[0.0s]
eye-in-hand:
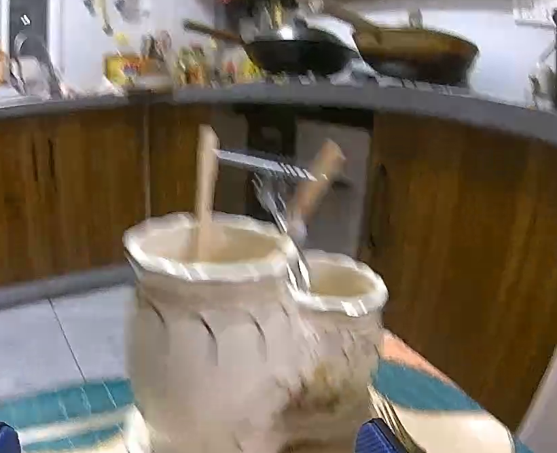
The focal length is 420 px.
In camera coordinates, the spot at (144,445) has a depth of twenty-two centimetres.
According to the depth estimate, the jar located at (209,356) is eighteen centimetres from the camera.
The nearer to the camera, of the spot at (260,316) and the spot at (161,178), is the spot at (260,316).
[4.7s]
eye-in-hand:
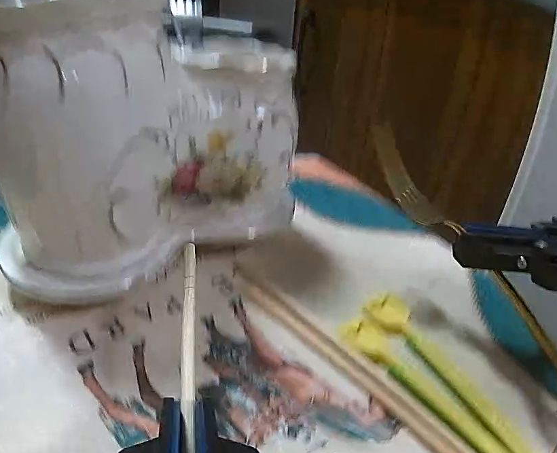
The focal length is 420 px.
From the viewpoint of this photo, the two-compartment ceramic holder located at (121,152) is fifteen centimetres away.
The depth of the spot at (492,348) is twenty-two centimetres.
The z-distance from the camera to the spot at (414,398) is eighteen centimetres.
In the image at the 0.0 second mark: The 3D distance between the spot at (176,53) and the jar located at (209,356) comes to one hundred ninety centimetres.
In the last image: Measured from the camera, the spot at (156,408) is fifteen centimetres away.
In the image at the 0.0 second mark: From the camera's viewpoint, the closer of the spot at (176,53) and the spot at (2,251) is the spot at (2,251).
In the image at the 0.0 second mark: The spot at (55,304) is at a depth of one hundred forty-two centimetres.
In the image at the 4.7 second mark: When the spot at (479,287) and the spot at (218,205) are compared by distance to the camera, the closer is the spot at (218,205).
